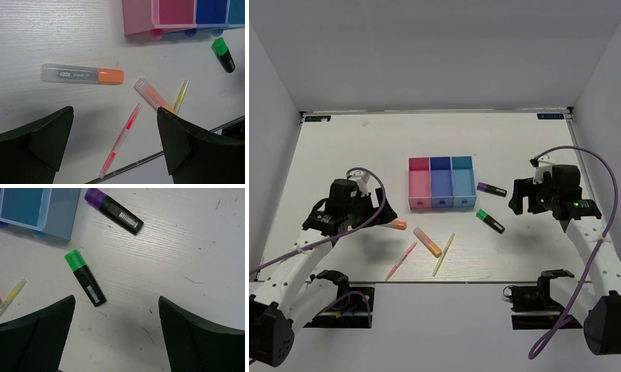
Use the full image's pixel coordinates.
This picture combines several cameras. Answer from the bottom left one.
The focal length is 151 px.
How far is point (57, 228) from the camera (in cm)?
22.7
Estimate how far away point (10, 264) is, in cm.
29.7
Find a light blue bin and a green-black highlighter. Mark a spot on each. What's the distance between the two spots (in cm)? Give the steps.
Light blue bin: at (38, 207), depth ≈ 26.9 cm
Green-black highlighter: at (85, 278), depth ≈ 25.7 cm
Difference in the image plane ≈ 15.5 cm
Depth difference = 26.9 − 25.7 = 1.2 cm
Straight-line distance = √(difference in the image plane² + depth difference²) = √(15.5² + 1.2²) = 15.5 cm
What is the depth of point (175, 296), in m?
0.248
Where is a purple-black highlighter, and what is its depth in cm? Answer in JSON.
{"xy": [114, 210], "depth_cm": 23.9}
